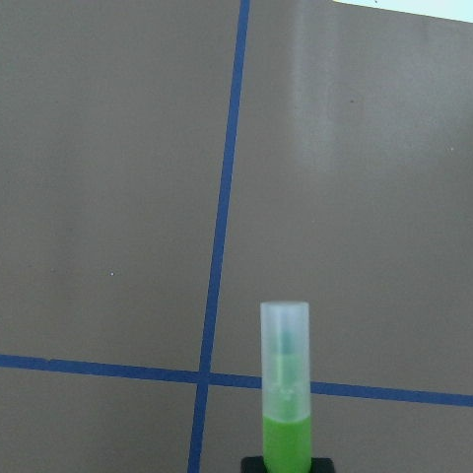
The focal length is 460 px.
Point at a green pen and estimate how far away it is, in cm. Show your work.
Location: (285, 319)
Endpoints: (262, 387), (309, 386)
Span in the image = √((309 − 262)² + (387 − 386)²) = 47 px
Physical span ≈ 1.6 cm
Depth = focal length × physical span / span in the image = 460 × 1.6 / 47 = 15.7 cm
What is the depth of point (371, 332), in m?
0.425
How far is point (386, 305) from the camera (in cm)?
43.1
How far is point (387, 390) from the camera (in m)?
0.414
